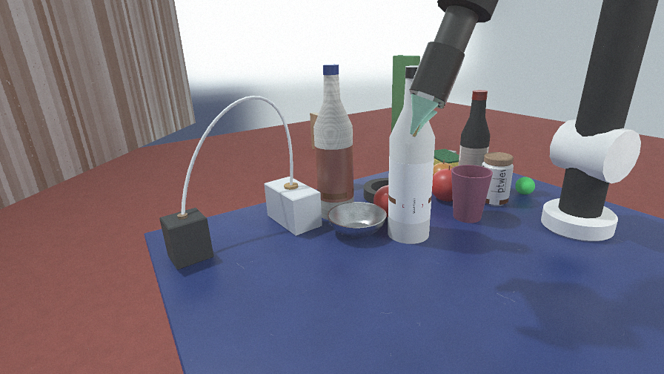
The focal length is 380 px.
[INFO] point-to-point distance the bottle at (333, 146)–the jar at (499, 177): 349 millimetres
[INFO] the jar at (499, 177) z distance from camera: 788 millimetres
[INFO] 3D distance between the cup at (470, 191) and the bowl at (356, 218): 222 millimetres
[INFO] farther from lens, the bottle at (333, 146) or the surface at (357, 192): the surface at (357, 192)
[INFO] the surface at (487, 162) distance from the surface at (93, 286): 2124 millimetres
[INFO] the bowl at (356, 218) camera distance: 769 millimetres
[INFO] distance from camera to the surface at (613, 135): 610 millimetres
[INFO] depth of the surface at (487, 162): 797 millimetres
